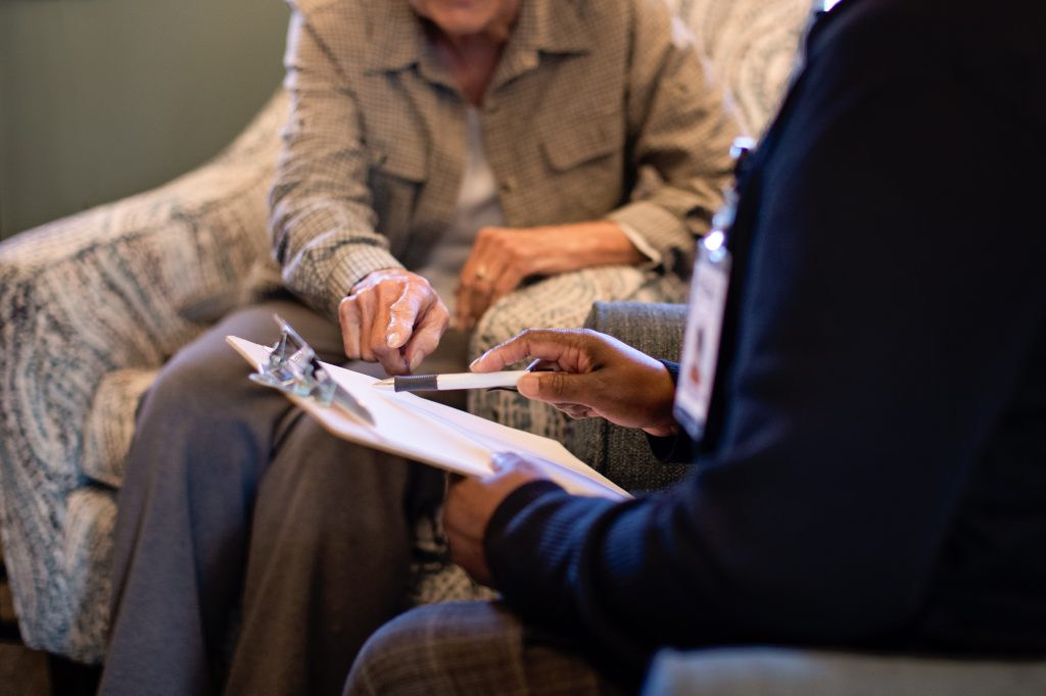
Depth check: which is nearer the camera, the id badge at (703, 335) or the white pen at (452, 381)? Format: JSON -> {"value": "id badge"}
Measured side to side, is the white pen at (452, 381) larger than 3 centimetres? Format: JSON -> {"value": false}
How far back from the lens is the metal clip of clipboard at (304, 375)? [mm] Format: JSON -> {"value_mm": 905}
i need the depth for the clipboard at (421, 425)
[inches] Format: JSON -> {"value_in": 36.5}
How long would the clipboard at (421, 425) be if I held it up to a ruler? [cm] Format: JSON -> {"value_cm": 28.0}
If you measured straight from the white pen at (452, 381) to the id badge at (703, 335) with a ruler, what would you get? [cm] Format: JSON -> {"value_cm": 23.9}
